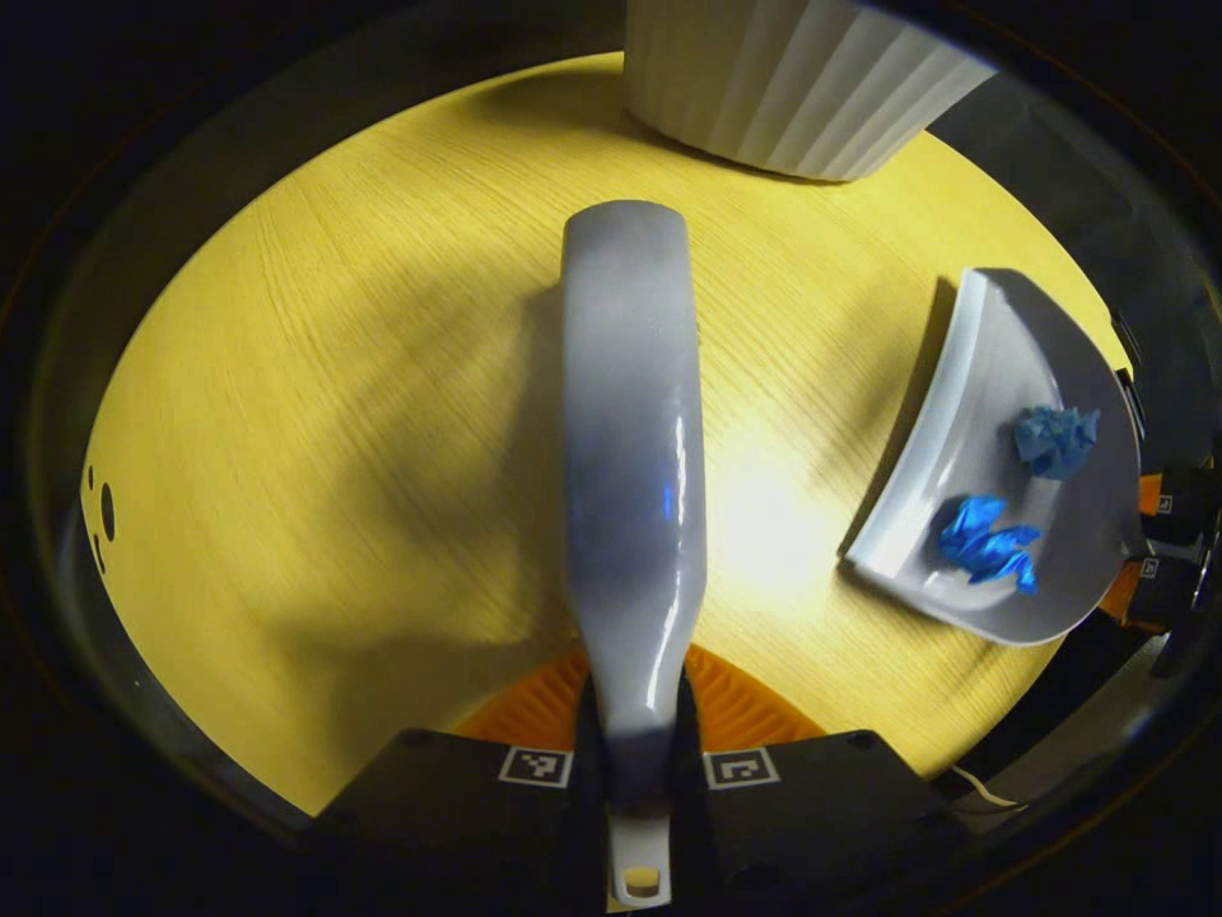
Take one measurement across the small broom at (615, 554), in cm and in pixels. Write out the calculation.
Physical size ≈ 3.4 cm
Endpoints: (565, 555), (706, 553)
Apparent size = √((706 - 565)² + (555 - 553)²) = 141 px
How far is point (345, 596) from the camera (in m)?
0.148
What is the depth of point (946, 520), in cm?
17.1
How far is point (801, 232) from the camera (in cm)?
16.8
